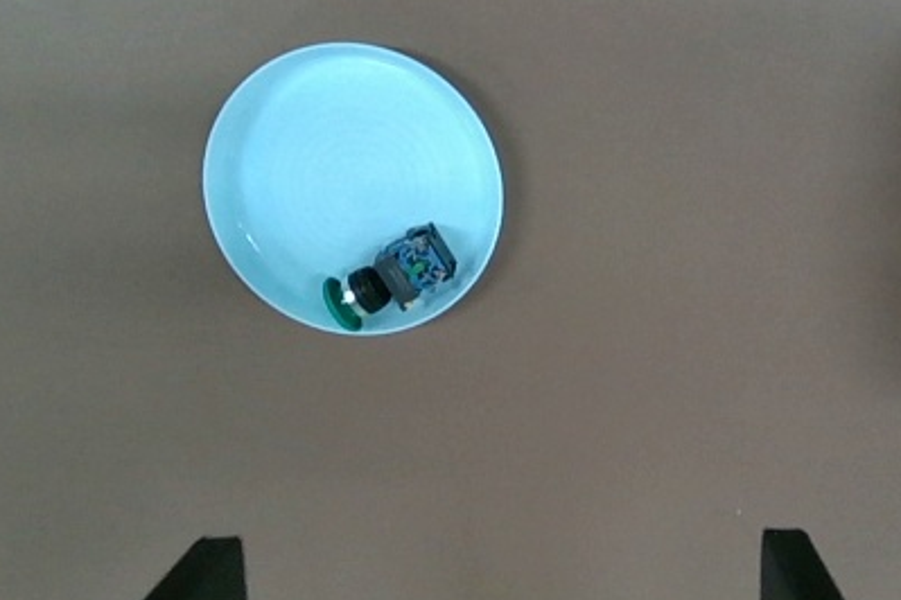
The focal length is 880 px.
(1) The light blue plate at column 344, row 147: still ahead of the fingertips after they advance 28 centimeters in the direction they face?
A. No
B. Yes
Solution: B.
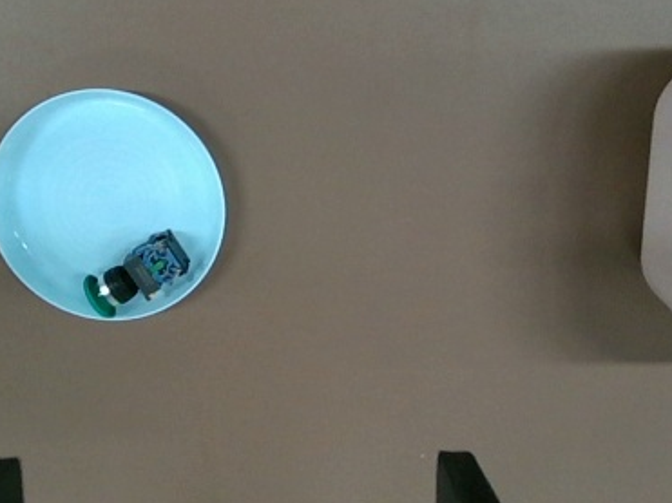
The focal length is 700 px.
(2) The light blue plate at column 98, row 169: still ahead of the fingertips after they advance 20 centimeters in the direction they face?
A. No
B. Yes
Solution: B.
